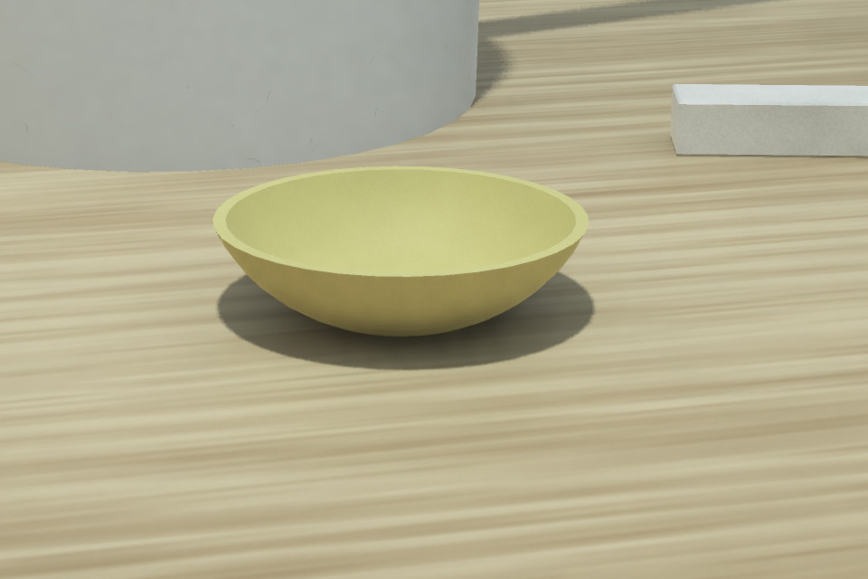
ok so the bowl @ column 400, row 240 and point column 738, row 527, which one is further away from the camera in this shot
The bowl @ column 400, row 240.
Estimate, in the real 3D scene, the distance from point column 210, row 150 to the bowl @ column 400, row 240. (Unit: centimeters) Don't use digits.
Eleven centimetres.
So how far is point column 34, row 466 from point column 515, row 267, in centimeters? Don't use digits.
Twelve centimetres.
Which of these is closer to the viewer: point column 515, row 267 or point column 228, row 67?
Point column 515, row 267.
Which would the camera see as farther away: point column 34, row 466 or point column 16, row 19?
Point column 16, row 19.
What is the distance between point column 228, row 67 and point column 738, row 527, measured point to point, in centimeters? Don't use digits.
Twenty-seven centimetres.
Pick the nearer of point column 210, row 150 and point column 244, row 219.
Point column 244, row 219.
